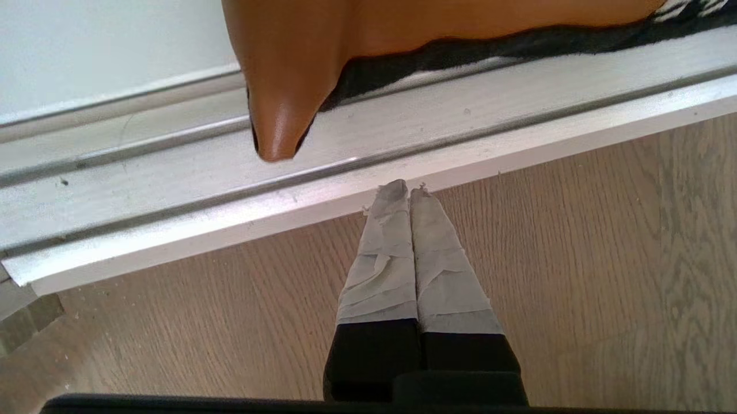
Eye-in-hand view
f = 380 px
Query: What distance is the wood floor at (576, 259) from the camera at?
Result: 14.5 in.
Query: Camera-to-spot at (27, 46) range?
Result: 7.8 in.
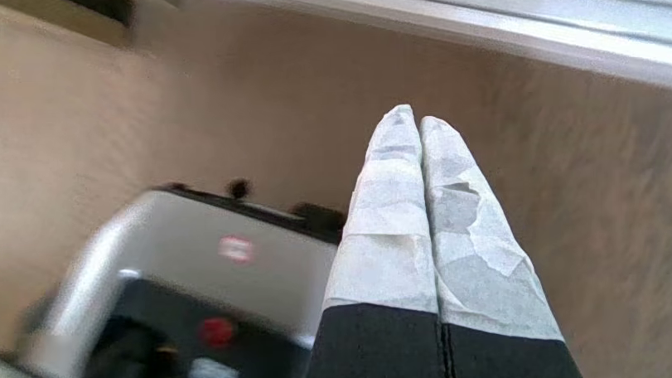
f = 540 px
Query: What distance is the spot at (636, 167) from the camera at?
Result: 25.1 in.
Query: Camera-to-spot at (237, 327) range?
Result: 22.3 in.
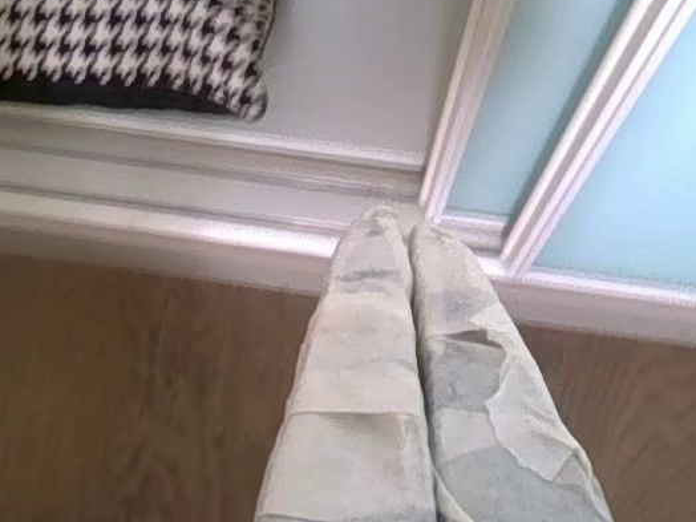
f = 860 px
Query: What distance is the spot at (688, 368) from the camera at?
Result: 30.8 in.
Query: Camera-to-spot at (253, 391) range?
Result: 29.3 in.
